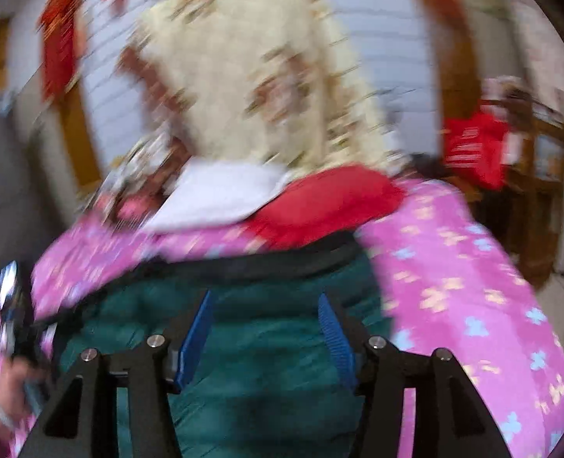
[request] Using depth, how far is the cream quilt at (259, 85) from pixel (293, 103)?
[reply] Roughly 14.3cm
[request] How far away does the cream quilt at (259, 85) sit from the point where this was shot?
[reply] Roughly 76.4cm
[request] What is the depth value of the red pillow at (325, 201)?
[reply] Roughly 53.8cm
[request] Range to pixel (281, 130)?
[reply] Roughly 85.0cm
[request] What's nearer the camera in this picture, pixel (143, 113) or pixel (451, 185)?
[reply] Pixel (451, 185)
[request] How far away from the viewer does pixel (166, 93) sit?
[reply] Roughly 75.4cm
